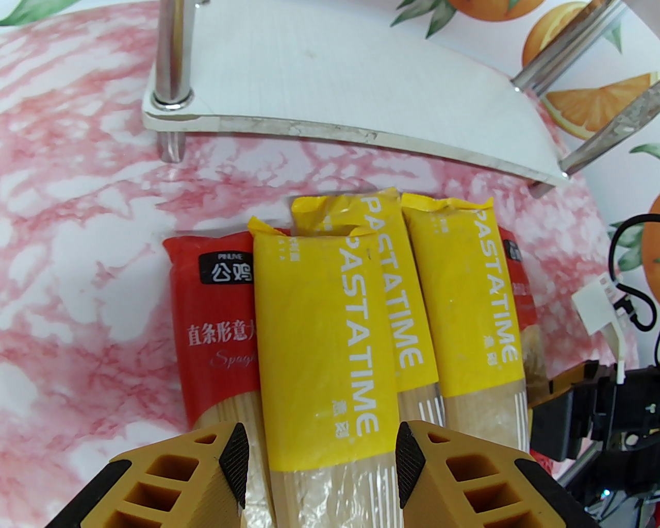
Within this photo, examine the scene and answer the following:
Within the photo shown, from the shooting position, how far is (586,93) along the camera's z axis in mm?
517

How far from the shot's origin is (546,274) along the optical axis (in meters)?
0.365

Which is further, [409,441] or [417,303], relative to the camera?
[417,303]

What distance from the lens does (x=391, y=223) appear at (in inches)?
10.27

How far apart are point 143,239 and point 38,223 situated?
0.096 metres

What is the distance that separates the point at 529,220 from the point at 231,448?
1.454 ft

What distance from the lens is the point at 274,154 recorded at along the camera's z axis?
28.6cm

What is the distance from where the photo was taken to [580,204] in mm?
485

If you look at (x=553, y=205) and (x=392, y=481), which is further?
(x=553, y=205)

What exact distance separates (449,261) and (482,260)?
0.097 ft

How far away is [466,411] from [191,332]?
0.607 ft

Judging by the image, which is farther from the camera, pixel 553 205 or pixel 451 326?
pixel 553 205

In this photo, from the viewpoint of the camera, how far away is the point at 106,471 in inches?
2.14

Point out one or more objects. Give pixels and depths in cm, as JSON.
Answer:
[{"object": "red pack", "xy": [216, 320], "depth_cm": 19.1}]

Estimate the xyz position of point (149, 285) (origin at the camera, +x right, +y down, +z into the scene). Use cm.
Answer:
(-11.5, 1.3, 21.4)

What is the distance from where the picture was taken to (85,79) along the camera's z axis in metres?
0.249

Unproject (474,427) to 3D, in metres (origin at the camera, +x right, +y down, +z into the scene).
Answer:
(0.106, 0.110, 0.203)

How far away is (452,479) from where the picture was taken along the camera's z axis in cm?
5.9
